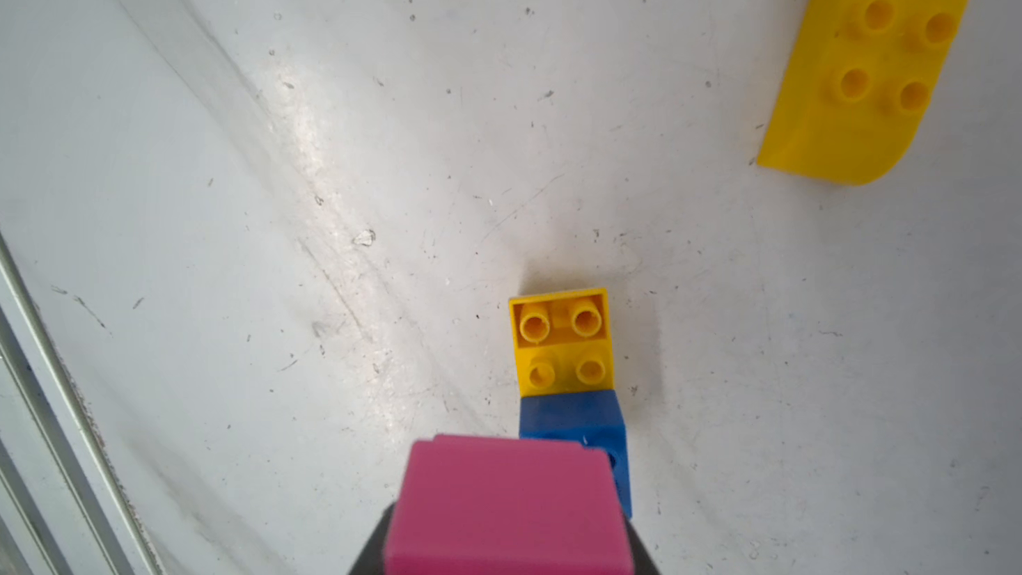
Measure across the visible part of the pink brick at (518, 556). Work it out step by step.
Real size ≈ 3.4 cm
Opposite edges: (384, 556), (631, 556)
Apparent size = 631 − 384 = 247 px
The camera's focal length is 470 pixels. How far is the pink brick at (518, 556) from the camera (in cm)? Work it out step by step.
Depth = focal length × real size / apparent size = 470 × 3.4 / 247 = 6.5 cm
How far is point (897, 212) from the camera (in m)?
0.16
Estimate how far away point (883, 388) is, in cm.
17.1
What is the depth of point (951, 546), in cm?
18.5
